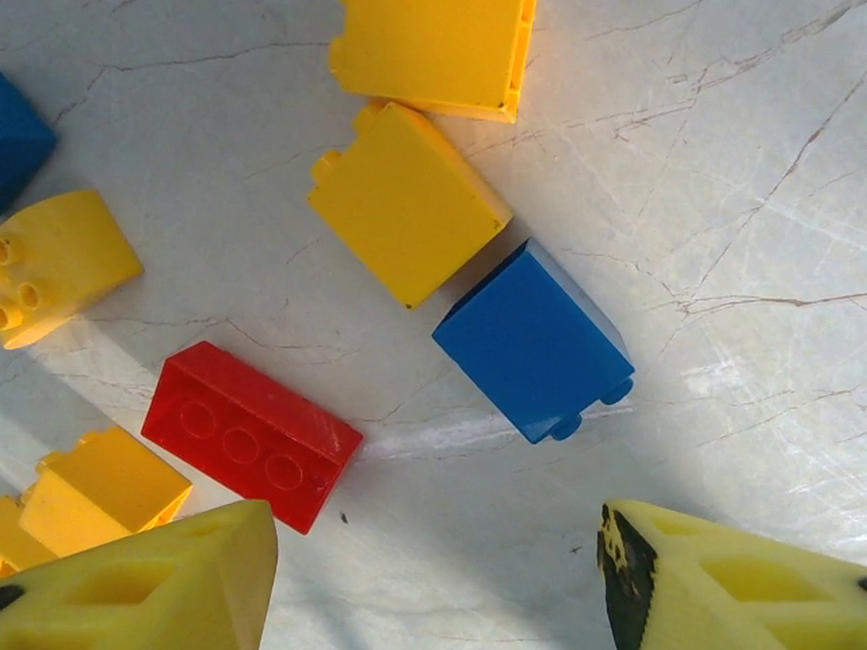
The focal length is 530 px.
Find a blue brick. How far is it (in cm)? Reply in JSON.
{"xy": [524, 335], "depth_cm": 12.8}
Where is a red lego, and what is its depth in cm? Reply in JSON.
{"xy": [263, 440], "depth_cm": 16.4}
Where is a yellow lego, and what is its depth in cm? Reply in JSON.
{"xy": [401, 197], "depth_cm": 12.4}
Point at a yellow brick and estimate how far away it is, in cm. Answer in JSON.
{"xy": [450, 57], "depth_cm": 11.3}
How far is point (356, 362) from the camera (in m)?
0.174
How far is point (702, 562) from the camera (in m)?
0.068
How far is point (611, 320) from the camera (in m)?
0.152
